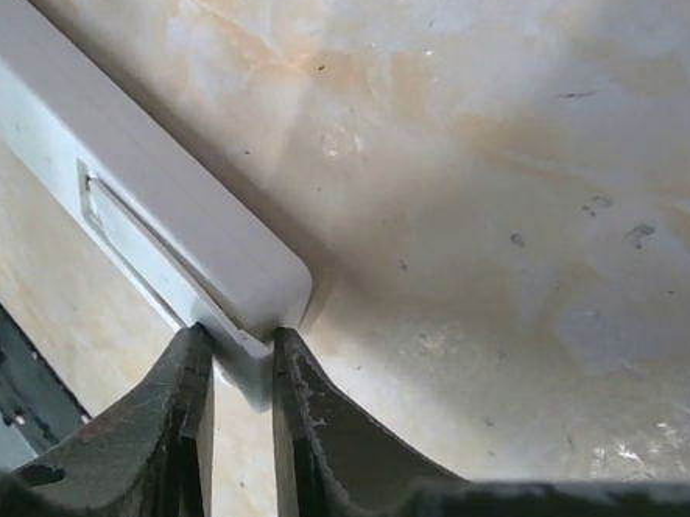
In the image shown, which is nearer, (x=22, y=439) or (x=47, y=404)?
(x=47, y=404)

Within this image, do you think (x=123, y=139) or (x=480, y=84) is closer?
(x=480, y=84)

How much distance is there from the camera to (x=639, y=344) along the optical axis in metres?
0.110

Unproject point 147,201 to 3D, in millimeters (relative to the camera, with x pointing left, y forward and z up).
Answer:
(44, 144, 12)

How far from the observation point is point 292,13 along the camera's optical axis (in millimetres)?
121

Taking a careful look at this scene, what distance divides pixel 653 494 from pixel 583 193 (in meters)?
0.074

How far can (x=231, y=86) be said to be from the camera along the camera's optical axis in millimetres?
141

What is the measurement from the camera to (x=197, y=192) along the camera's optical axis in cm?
14.8

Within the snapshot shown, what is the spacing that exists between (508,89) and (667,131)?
0.073 ft

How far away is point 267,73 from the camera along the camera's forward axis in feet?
0.436

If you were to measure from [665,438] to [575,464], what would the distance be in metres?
0.020

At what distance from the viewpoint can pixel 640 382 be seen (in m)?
0.113

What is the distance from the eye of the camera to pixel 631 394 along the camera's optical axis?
115 mm

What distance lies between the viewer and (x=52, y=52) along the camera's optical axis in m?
0.161

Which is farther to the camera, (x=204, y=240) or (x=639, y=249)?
(x=204, y=240)

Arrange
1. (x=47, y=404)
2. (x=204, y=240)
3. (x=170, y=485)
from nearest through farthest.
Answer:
(x=170, y=485) → (x=204, y=240) → (x=47, y=404)

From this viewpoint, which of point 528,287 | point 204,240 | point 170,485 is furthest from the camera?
point 204,240

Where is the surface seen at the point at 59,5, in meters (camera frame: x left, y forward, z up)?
(0.076, 0.169, 0.067)

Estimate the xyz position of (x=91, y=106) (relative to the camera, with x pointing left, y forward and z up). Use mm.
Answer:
(61, 154, 36)

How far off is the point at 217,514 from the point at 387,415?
0.137m

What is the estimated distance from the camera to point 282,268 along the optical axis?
0.465 ft

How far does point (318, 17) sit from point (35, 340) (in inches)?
10.60

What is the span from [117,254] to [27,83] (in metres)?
0.047
